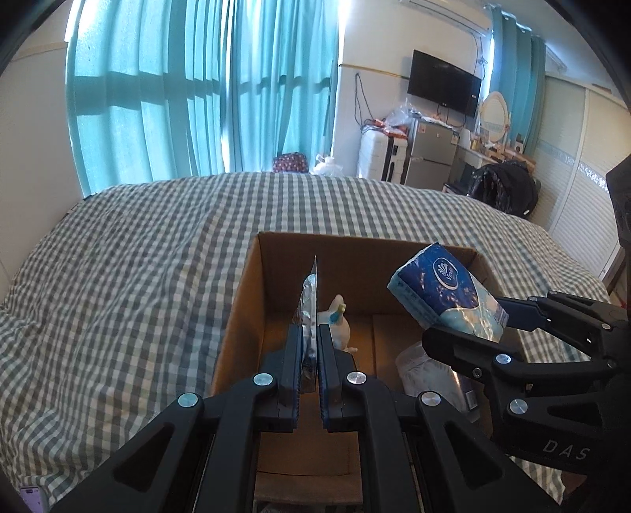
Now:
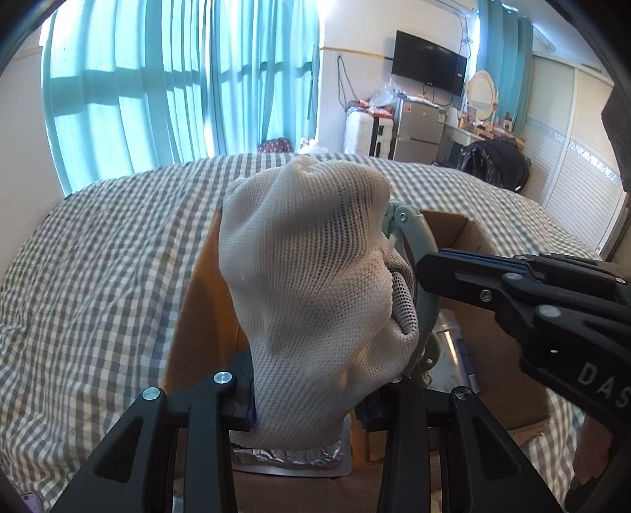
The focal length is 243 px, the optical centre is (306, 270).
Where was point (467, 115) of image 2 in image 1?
[480, 137]
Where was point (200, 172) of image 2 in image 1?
[224, 187]
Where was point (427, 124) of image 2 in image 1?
[440, 145]
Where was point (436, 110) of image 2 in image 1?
[449, 131]
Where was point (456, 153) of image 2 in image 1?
[468, 175]
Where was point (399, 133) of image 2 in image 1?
[413, 154]
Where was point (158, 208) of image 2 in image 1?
[182, 220]
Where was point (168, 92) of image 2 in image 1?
[189, 100]
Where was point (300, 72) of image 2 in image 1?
[318, 88]
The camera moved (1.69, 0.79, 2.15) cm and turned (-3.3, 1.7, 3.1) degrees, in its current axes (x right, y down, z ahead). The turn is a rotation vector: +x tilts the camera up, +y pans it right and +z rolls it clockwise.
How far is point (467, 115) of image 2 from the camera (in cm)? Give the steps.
Same point in image 1: (480, 137)
Lens distortion: too large to triangulate
Depth by eye ≈ 145.8 cm
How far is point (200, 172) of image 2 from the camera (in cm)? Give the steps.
Same point in image 1: (224, 187)
Lens distortion: too large to triangulate
Depth by eye ≈ 39.8 cm
